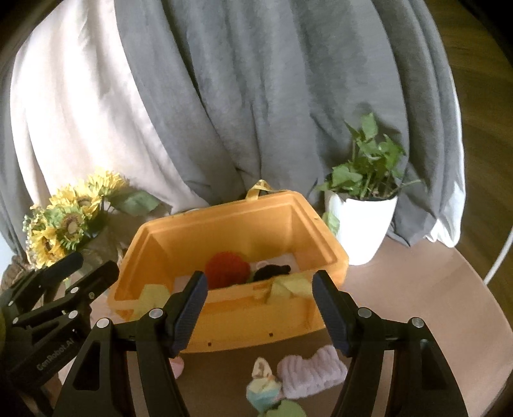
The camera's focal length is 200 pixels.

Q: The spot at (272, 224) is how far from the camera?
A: About 35 centimeters.
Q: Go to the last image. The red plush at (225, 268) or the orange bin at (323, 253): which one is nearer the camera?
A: The closer one is the orange bin.
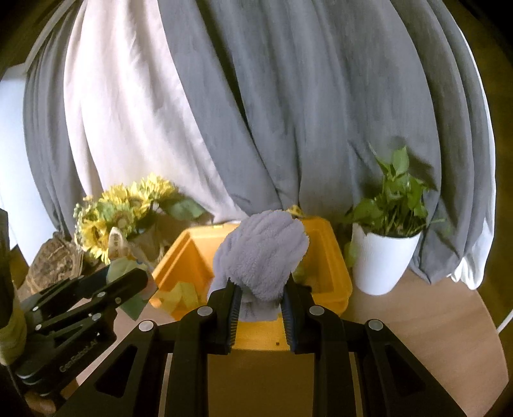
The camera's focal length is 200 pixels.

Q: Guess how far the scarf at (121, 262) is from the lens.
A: Around 14 centimeters.
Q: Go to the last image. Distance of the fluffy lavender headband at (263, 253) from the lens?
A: That's 10 centimeters.
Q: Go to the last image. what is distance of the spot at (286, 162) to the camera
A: That's 41 centimeters.
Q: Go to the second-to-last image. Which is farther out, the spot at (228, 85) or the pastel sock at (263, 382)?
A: That's the spot at (228, 85).
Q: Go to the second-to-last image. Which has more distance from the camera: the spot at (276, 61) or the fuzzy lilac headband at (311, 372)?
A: Looks like the spot at (276, 61).
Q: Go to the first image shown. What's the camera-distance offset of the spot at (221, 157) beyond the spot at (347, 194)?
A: It's 10 centimeters farther away.
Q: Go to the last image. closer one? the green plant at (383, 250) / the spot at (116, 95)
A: The green plant at (383, 250) is nearer.
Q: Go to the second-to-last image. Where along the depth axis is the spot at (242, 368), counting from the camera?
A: 22 centimeters, roughly.
